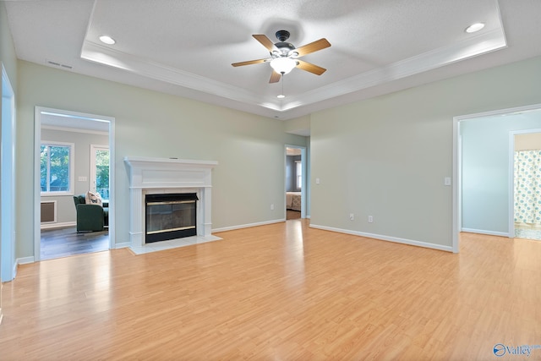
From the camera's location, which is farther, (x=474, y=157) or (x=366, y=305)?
(x=474, y=157)

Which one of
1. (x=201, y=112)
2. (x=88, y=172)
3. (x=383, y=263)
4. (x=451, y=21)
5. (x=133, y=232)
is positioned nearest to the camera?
(x=451, y=21)

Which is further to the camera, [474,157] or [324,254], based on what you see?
[474,157]

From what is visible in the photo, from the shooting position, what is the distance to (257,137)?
646 centimetres

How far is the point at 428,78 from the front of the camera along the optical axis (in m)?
4.12

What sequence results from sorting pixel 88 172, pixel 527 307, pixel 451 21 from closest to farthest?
1. pixel 527 307
2. pixel 451 21
3. pixel 88 172

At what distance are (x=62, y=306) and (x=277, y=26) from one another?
3.68m

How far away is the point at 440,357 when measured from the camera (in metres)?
1.69

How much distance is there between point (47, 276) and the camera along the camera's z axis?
10.1 feet

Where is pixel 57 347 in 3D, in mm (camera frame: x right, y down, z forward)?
(-1490, 1173, 1785)

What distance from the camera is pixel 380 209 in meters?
4.94

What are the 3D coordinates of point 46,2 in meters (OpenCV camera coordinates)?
(-2.13, -1.70, 2.43)

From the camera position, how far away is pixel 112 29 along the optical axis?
10.2 feet

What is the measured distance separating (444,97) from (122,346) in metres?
5.18

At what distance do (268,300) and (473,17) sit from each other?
12.5 feet

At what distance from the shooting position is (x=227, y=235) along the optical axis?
534cm

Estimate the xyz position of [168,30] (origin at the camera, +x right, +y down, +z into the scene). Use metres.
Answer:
(-1.25, -1.84, 3.13)

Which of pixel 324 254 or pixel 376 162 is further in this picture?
pixel 376 162

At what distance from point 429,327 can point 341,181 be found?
379 centimetres

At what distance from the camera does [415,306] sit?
7.71ft

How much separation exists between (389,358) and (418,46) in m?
3.75

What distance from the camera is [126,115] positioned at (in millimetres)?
4395

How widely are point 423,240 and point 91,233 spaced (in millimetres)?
6615
